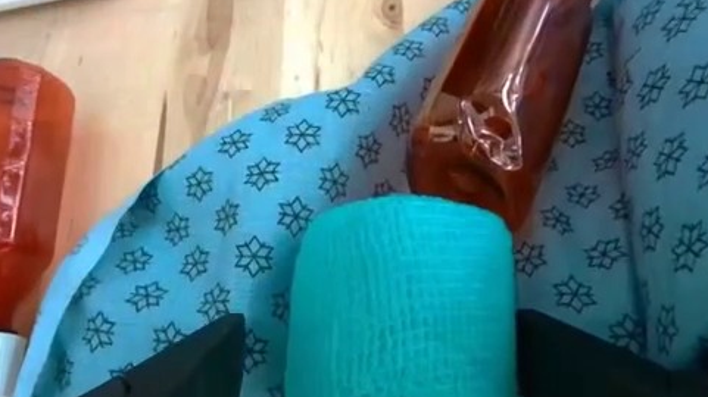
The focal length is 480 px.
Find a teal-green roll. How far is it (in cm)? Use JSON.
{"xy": [401, 387], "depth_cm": 8.7}
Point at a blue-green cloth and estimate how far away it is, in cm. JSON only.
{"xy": [666, 252], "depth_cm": 8.9}
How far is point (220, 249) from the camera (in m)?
0.120
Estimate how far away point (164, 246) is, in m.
0.131
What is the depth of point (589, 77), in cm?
13.9
